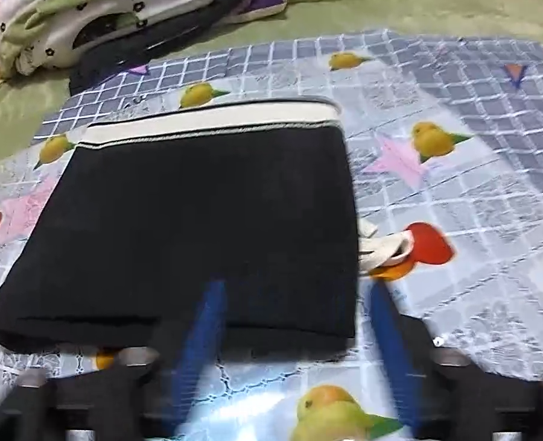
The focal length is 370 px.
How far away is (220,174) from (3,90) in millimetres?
862

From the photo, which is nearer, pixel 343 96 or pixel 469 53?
pixel 343 96

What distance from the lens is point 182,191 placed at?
340 mm

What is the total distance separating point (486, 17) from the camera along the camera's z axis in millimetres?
703

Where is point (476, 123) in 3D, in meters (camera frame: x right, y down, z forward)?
(0.269, -0.124, 0.425)

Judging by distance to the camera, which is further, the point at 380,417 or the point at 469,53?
the point at 469,53

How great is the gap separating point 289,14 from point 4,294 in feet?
2.635

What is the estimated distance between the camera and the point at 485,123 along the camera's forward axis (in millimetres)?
423

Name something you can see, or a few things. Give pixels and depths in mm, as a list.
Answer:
- white drawstring (383,247): 305 mm

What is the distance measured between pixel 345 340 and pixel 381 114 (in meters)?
0.314

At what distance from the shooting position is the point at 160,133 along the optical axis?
1.312ft

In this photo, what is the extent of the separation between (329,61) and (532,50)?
43.4 centimetres

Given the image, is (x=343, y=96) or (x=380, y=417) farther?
(x=343, y=96)

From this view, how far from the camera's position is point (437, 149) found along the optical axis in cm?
40.0

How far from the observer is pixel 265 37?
0.694 metres

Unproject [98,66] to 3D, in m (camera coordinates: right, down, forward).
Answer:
(-0.370, -0.314, 0.673)

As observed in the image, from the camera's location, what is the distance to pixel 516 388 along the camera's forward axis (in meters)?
0.065

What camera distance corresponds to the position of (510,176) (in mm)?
352
